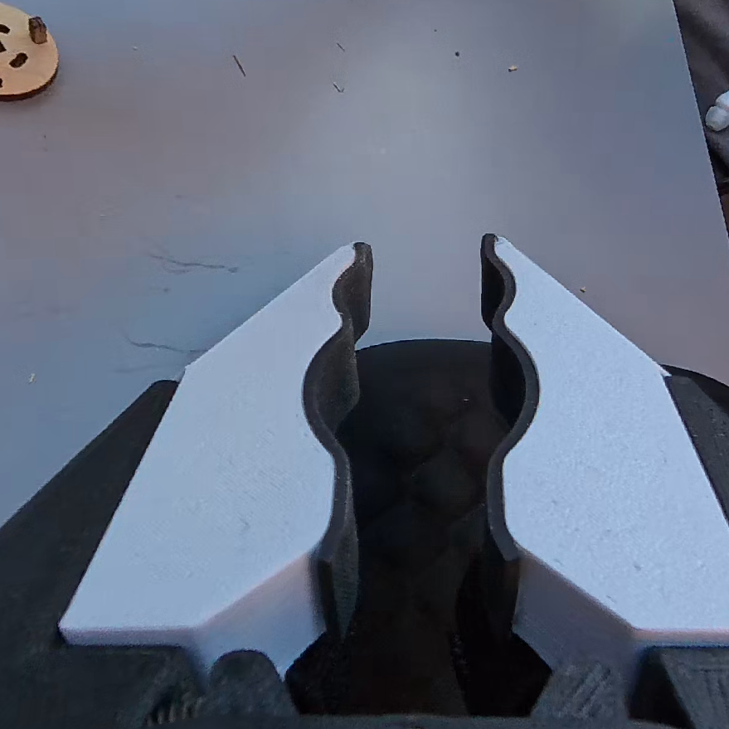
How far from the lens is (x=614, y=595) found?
0.217ft

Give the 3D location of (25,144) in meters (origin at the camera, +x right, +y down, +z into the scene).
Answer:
(-0.079, -0.053, 0.163)

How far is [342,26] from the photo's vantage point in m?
0.210

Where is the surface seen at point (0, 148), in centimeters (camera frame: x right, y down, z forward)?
(-8.3, -5.1, 16.1)

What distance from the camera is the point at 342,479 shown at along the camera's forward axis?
8.2 cm

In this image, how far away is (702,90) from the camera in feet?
1.053

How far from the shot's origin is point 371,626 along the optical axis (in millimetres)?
148

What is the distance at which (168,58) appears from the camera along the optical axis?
18.3 cm

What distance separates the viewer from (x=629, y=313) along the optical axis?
0.228m

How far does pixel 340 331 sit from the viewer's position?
105mm

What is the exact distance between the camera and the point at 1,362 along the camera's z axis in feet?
0.494
